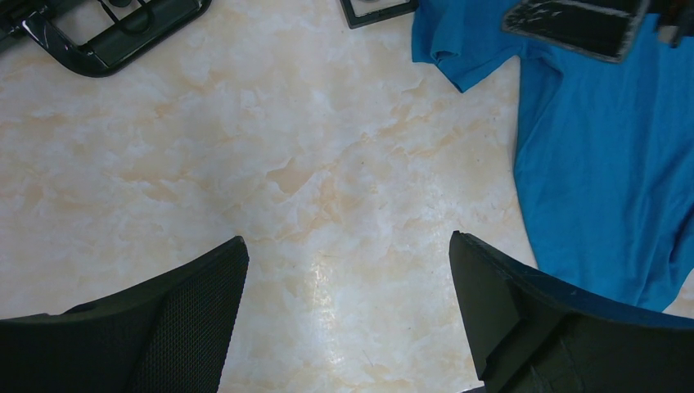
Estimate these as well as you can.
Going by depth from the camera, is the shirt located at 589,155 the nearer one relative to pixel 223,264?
Nope
